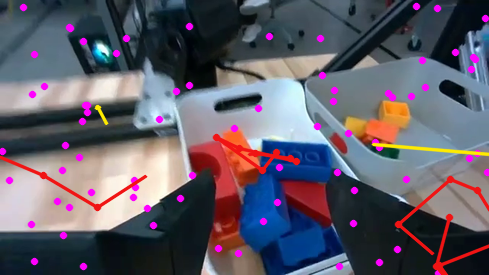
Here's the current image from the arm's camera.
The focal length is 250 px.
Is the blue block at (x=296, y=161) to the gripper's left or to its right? Right
